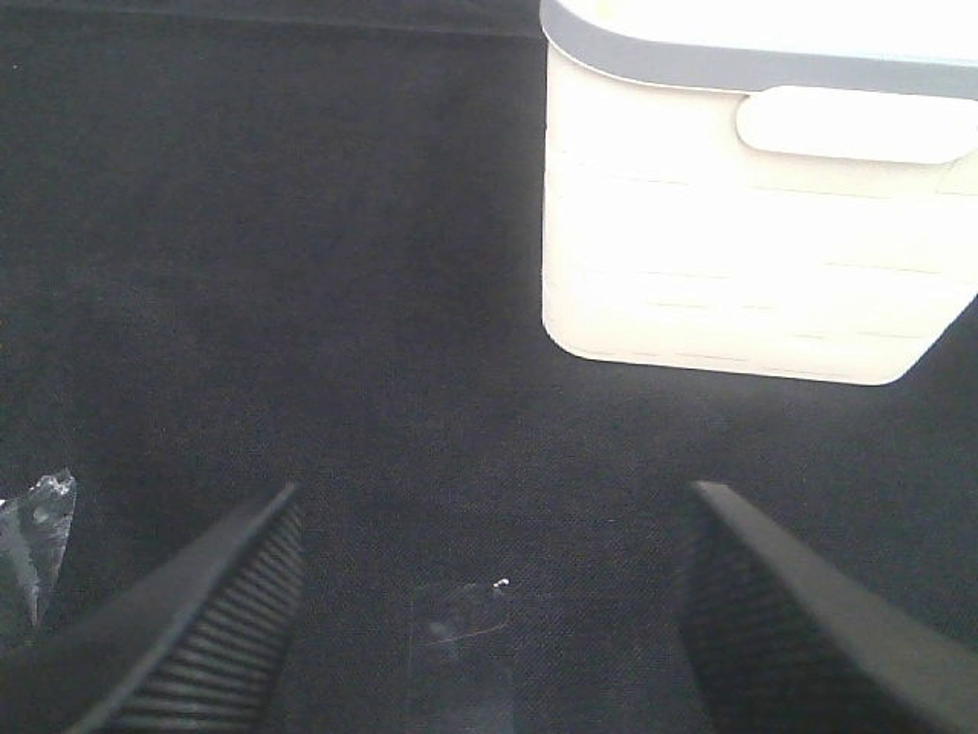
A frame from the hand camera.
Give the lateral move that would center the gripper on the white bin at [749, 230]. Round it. 12 centimeters right
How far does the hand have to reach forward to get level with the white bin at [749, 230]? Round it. ~23 centimeters
